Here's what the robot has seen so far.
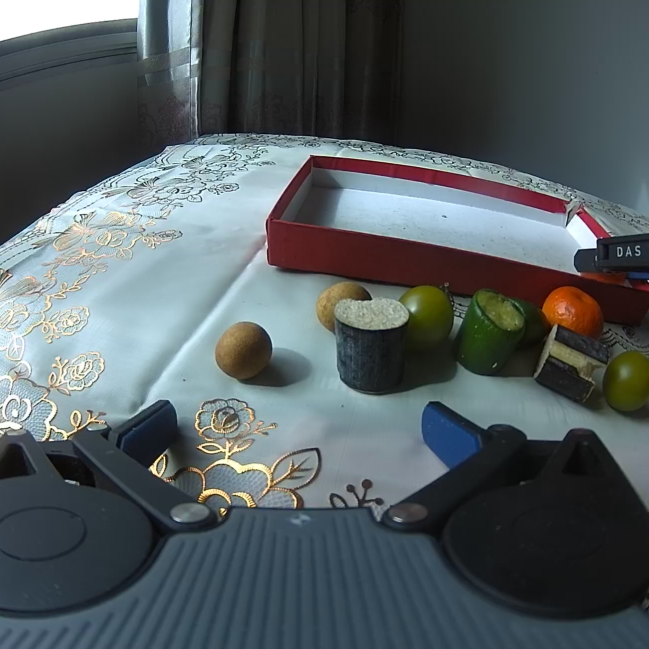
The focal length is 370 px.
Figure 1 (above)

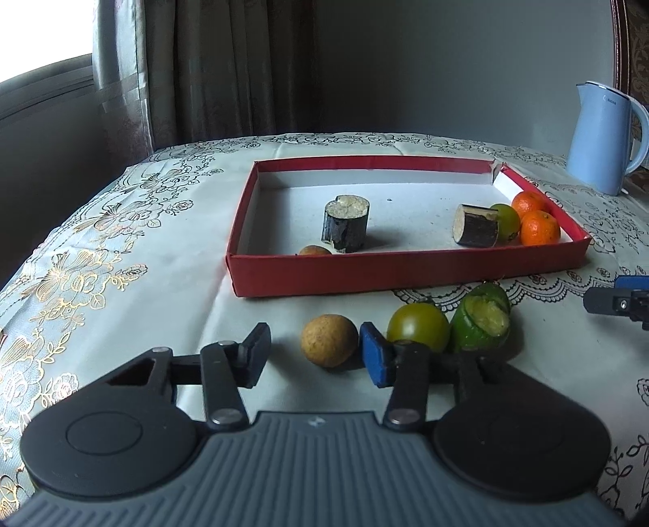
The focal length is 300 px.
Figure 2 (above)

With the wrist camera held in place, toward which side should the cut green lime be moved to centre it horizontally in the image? left
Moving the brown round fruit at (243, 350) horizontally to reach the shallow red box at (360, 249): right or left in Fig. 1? right
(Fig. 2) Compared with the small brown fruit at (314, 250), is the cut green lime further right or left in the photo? right
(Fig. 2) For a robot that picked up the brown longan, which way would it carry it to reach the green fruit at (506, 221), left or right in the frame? right
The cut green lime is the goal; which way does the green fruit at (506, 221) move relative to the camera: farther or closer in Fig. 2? closer
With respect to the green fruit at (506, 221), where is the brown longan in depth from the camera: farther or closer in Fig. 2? closer
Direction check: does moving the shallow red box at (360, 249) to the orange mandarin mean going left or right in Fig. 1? right
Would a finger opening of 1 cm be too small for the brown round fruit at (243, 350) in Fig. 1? yes
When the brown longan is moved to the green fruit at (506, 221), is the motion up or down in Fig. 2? up
